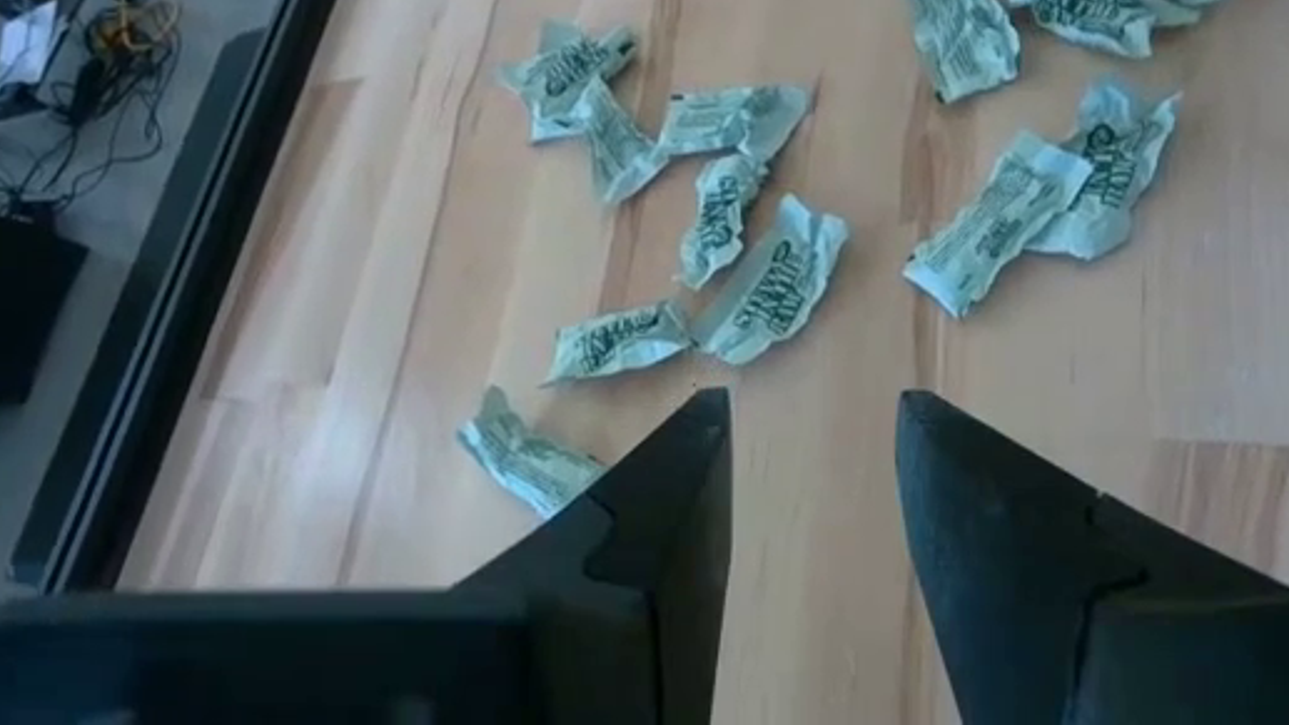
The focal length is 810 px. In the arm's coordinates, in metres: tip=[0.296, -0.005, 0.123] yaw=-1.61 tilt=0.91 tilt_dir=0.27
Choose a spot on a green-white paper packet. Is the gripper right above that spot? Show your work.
Green-white paper packet: pixel (1038, 175)
Where the gripper would land: (959, 566)
Offset right in the picture ≈ 0.038 m
Offset up in the picture ≈ 0.101 m
Picture right, in the arm's axes = (cos(yaw), sin(yaw)) = (cos(-1.61), sin(-1.61)) = (-0.039, -0.999)
Picture up, in the arm's axes = (-sin(yaw), cos(yaw)) = (0.999, -0.039)
Move = offset right × picture right + offset up × picture up = 0.038 × (-0.039, -0.999) + 0.101 × (0.999, -0.039) = (0.099, -0.042) m
New position = tip + move = (0.296, -0.005) + (0.099, -0.042) = (0.395, -0.047) m
Length of the move = √(0.099² + (-0.042)²) = 0.108 m
Lined up (within 0.02 m)? 0.108 ≥ 0.02, so no
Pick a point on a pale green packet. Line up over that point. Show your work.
Pale green packet: pixel (1125, 128)
Where the gripper would land: (959, 566)
Offset right in the picture ≈ 0.064 m
Offset up in the picture ≈ 0.111 m
Picture right, in the arm's axes = (cos(yaw), sin(yaw)) = (cos(-1.61), sin(-1.61)) = (-0.039, -0.999)
Picture up, in the arm's axes = (-sin(yaw), cos(yaw)) = (0.999, -0.039)
Move = offset right × picture right + offset up × picture up = 0.064 × (-0.039, -0.999) + 0.111 × (0.999, -0.039) = (0.108, -0.068) m
New position = tip + move = (0.296, -0.005) + (0.108, -0.068) = (0.404, -0.073) m
Length of the move = √(0.108² + (-0.068)²) = 0.128 m
Lined up already (within 0.02 m)? 0.128 ≥ 0.02, so no
